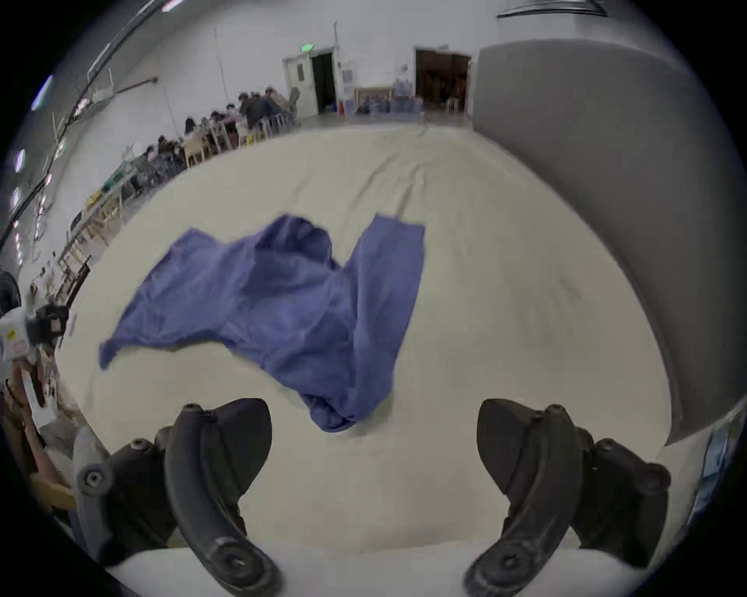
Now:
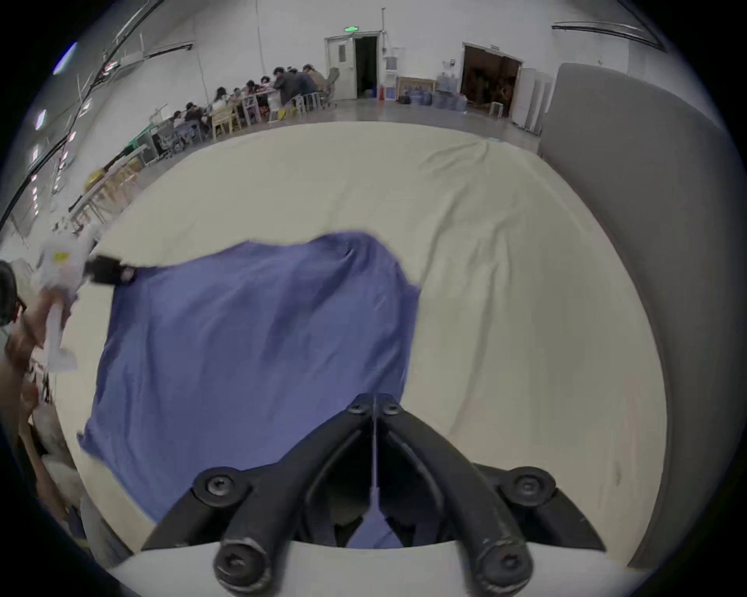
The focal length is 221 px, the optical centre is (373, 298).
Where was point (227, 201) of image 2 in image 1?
[233, 186]
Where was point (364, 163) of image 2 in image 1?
[328, 152]
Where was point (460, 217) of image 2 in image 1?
[392, 167]
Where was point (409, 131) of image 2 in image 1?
[362, 131]
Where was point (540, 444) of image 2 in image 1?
[458, 249]
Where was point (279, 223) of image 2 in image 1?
[276, 187]
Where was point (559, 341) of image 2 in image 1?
[463, 207]
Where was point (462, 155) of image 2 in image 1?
[401, 139]
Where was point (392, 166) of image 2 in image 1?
[348, 151]
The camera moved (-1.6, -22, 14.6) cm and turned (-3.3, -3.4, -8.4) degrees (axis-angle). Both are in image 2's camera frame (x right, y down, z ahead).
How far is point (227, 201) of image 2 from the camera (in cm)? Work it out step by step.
In image 1: (233, 186)
Lens distortion: too large to triangulate
Depth by eye ≈ 40.3 cm
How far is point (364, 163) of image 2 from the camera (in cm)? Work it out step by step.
In image 1: (328, 152)
Lens distortion: too large to triangulate
Depth by eye ≈ 46.5 cm
